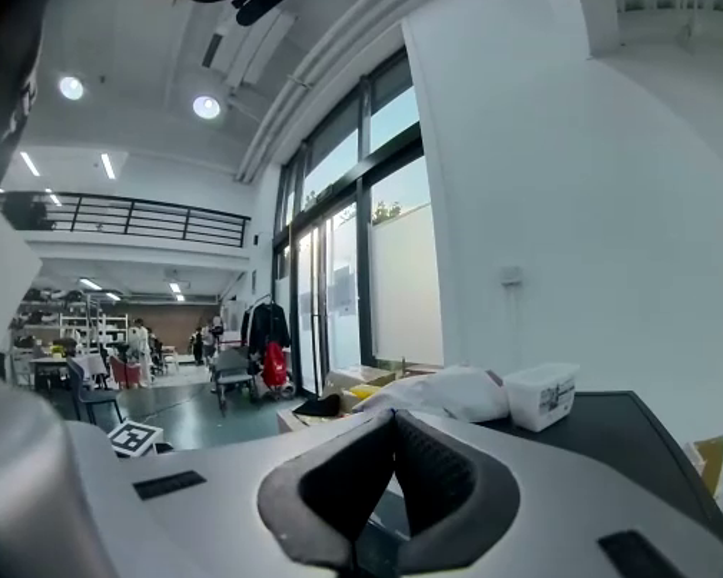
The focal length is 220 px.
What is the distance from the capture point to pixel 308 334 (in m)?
2.87

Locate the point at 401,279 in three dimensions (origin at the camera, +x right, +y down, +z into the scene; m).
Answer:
(0.320, -0.078, 1.717)

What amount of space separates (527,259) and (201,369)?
6986 millimetres

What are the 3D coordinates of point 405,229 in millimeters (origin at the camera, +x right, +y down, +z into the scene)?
(355, -492, 1725)

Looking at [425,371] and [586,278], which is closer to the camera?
[586,278]

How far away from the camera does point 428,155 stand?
3.885ft

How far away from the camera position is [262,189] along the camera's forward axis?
13.743 ft

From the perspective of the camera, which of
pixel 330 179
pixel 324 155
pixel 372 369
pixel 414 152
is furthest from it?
pixel 324 155

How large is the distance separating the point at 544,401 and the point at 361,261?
74.24 inches

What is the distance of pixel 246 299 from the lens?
4541 mm

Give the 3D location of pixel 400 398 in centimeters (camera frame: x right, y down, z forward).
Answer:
(7.0, 20.9, 37.7)

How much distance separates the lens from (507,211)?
831 mm

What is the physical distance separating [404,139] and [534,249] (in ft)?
5.05

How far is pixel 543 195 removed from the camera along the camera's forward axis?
702 mm

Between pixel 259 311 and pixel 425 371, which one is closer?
pixel 425 371

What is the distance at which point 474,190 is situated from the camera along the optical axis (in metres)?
0.96

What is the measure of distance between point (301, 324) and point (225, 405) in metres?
1.60

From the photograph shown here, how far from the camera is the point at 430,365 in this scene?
143.5 cm

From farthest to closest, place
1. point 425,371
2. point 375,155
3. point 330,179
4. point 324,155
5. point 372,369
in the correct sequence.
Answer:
point 324,155 > point 330,179 > point 375,155 > point 372,369 > point 425,371

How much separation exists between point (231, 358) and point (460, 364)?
293.8cm

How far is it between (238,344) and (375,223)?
281.9 cm

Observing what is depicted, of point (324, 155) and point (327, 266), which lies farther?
point (324, 155)

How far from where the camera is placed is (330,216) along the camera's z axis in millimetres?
2661
